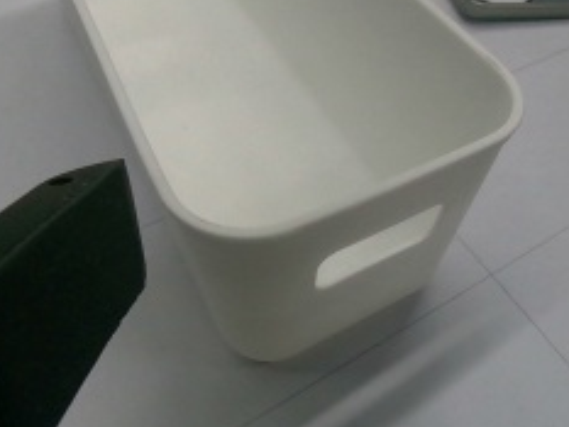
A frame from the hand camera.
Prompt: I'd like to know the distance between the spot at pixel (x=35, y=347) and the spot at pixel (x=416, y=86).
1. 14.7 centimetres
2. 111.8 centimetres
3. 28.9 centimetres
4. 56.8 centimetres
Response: 1

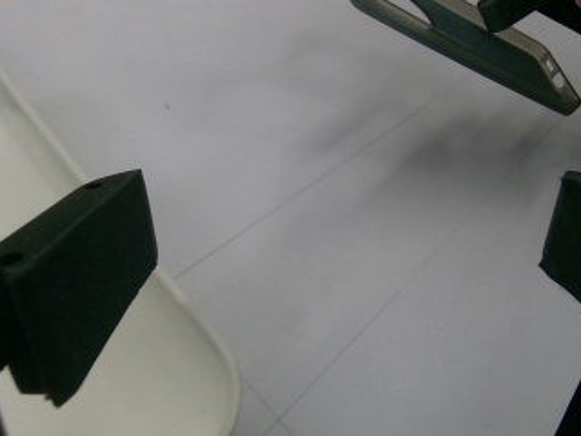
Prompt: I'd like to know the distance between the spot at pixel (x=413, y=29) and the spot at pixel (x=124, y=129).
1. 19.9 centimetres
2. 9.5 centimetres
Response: 1

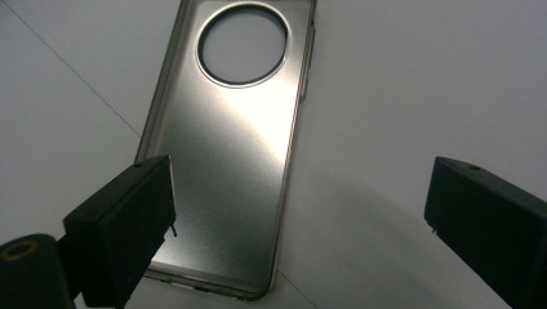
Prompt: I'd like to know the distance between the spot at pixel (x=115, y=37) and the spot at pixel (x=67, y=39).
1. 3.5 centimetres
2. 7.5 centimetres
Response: 1

